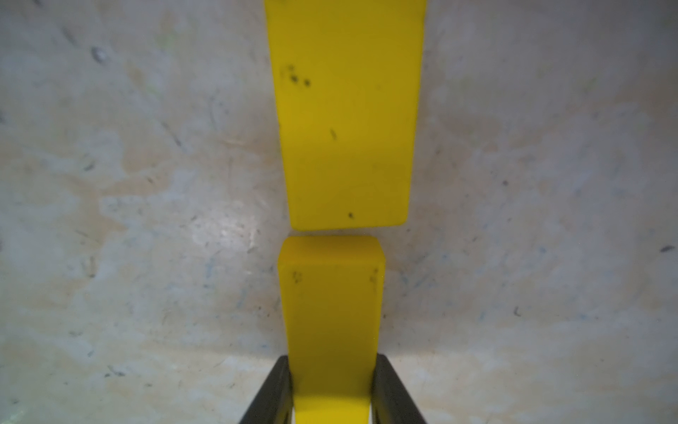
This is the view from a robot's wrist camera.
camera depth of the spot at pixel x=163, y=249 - 3 inches
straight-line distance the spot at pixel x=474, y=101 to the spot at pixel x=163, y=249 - 4 inches
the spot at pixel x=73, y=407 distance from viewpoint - 4 inches
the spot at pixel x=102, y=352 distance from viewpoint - 4 inches
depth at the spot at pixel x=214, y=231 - 3 inches
